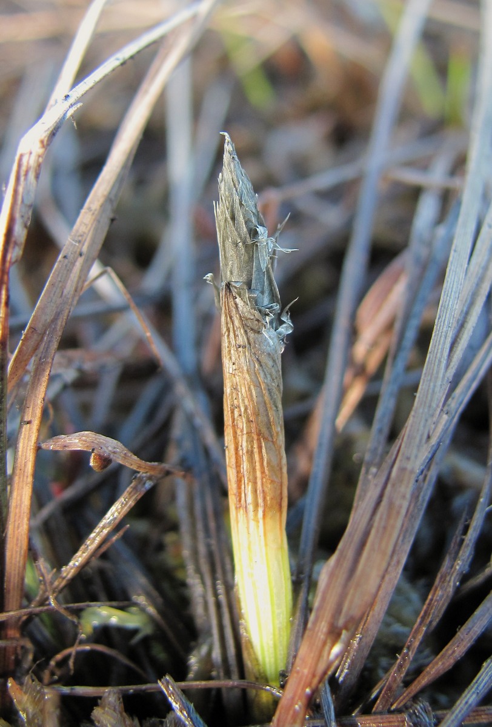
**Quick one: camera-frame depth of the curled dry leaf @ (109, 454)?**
72 millimetres

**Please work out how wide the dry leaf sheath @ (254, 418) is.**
5 millimetres

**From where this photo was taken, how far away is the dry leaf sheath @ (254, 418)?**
71 millimetres

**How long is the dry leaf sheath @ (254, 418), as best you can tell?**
53 millimetres

